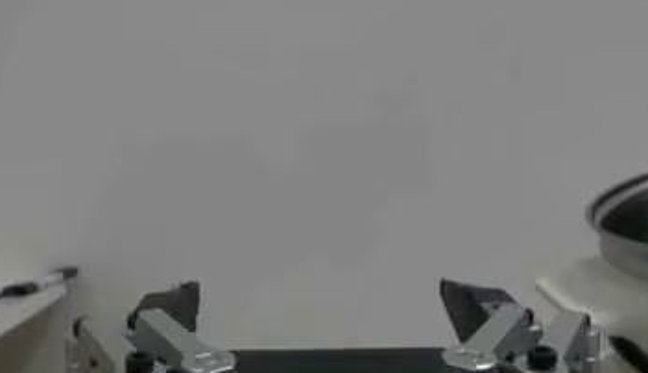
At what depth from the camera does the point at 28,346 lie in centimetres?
70.9

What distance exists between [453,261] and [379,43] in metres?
0.25

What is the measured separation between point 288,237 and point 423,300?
0.16 m

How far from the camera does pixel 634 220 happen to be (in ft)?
1.34

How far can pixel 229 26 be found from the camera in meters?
0.66

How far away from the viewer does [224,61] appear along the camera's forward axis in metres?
0.66

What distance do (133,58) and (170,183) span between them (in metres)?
0.15

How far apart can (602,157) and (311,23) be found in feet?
1.13

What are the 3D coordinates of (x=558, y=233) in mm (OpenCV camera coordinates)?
(252, 50, 673)

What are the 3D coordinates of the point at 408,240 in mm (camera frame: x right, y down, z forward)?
(92, 59, 679)

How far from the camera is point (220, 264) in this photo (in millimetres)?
690

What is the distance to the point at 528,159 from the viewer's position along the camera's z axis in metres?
0.66

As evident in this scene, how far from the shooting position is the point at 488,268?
2.231 feet

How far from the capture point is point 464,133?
0.66 m

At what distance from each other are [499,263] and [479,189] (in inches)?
3.31

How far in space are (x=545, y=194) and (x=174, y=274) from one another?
42.0 cm

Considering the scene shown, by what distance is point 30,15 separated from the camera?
2.177ft

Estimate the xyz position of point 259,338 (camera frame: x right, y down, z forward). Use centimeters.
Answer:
(-7.5, 17.2, 69.7)
